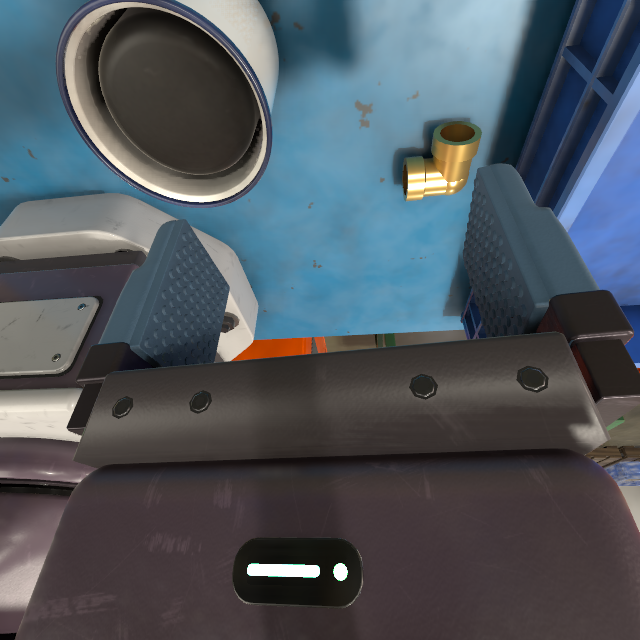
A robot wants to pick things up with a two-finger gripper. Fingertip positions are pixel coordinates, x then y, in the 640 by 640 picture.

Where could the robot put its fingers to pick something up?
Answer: [[437, 93], [444, 202]]

